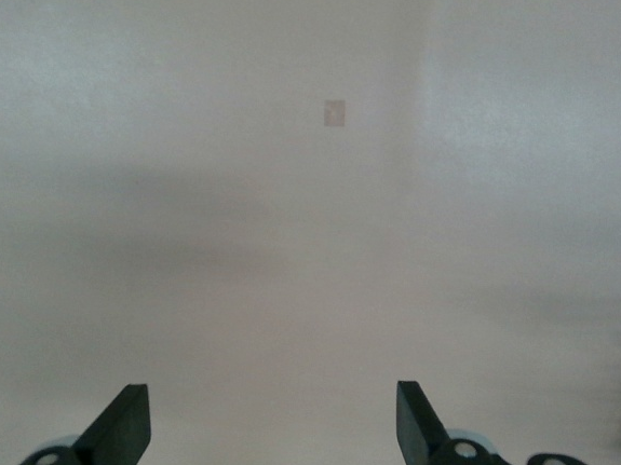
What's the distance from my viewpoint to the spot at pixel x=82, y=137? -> 495 mm
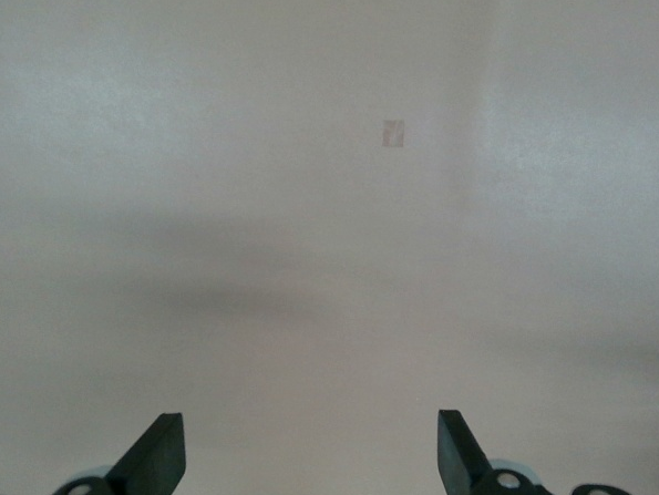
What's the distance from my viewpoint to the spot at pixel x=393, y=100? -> 486 mm
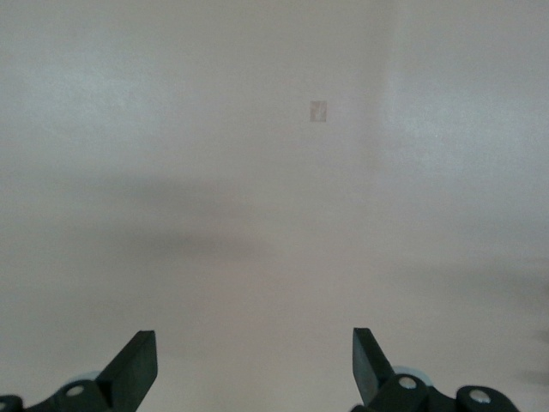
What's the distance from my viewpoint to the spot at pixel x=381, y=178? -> 502 mm
